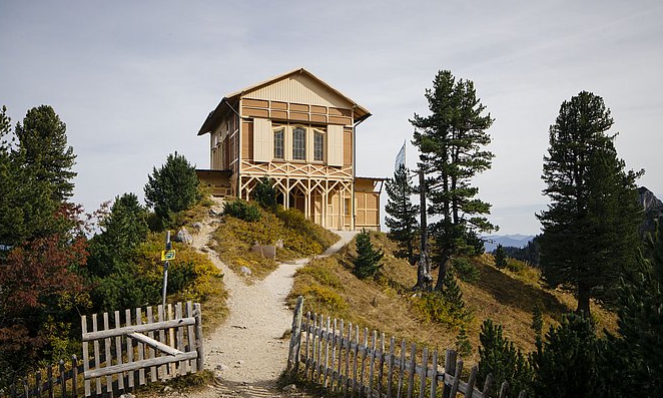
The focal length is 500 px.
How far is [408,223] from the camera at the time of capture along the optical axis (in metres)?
30.4

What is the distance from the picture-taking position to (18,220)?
15523 millimetres

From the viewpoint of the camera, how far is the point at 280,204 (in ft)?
122

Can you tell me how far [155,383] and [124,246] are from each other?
1332 centimetres

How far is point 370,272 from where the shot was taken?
88.4ft

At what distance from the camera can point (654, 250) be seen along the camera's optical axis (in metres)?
5.12

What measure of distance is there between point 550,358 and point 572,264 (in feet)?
82.2

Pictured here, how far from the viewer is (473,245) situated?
28718 mm

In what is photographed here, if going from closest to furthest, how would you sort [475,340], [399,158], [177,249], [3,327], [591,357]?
[591,357], [3,327], [475,340], [177,249], [399,158]

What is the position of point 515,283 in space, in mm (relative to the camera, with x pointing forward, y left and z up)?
(34794, -12918, -5911)

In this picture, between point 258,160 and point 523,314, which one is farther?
point 258,160

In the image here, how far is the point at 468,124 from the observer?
2746 centimetres

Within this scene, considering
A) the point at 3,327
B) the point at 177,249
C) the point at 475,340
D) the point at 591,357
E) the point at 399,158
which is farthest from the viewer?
the point at 399,158

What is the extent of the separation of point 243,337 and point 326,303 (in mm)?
4481

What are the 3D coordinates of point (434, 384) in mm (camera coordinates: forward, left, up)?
(6771, -1400, -2525)

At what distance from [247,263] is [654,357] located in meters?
21.2

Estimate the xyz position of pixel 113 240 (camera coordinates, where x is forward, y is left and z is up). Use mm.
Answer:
(21583, 9404, -1772)

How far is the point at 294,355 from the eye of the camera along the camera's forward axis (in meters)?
10.9

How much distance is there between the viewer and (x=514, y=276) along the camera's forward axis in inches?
1452

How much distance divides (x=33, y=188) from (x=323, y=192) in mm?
22620

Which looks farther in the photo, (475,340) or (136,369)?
(475,340)

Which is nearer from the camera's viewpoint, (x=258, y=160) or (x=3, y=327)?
(x=3, y=327)

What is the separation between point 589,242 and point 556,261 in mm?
2182
